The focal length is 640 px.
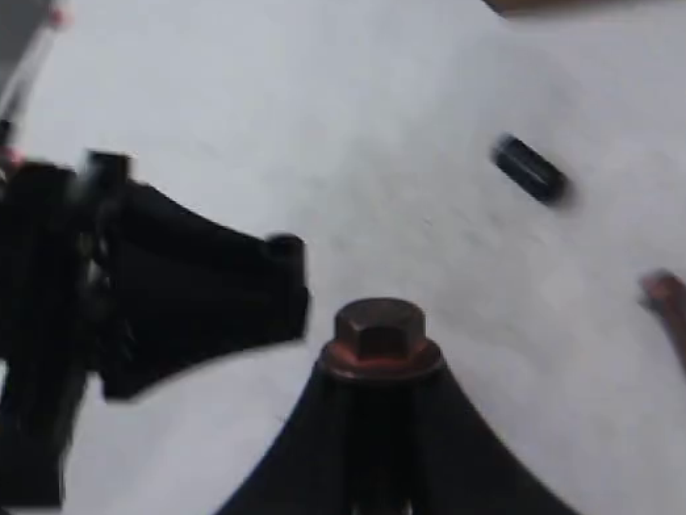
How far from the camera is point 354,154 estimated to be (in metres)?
0.366

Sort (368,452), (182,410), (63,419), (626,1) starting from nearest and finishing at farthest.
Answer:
(368,452)
(63,419)
(626,1)
(182,410)

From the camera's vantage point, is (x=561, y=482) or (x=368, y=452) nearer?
(x=368, y=452)

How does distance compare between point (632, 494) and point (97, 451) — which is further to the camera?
point (97, 451)

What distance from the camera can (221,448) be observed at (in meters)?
0.372

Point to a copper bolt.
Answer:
(381, 338)

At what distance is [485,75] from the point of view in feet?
1.071

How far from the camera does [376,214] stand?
0.347m

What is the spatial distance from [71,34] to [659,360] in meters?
0.570

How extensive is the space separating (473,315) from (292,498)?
0.232 meters

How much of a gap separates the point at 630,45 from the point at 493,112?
0.227ft

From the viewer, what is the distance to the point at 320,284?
1.176 feet

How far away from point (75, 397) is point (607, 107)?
0.816 ft

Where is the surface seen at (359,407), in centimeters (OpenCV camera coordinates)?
(0.3, 2.3, 9.9)

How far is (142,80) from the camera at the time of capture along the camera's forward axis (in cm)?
51.5

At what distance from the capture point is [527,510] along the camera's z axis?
73 mm

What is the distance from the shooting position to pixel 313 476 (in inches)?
3.26

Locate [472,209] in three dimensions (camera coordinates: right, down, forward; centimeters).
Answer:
(6.4, -2.4, 31.4)
